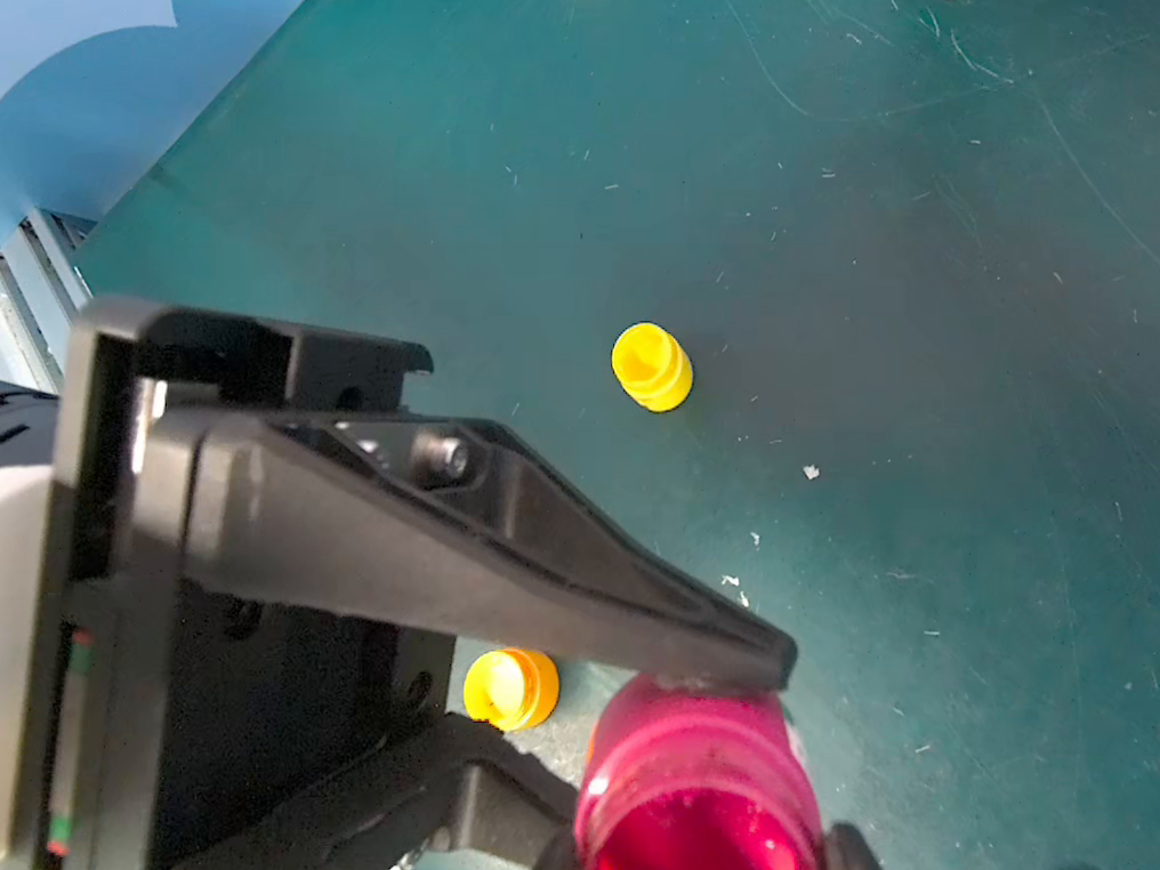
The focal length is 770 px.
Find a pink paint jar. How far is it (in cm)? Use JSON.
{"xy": [697, 824], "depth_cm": 8.7}
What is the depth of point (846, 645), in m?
0.337
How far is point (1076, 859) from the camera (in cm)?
29.4
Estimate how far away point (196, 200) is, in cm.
52.5
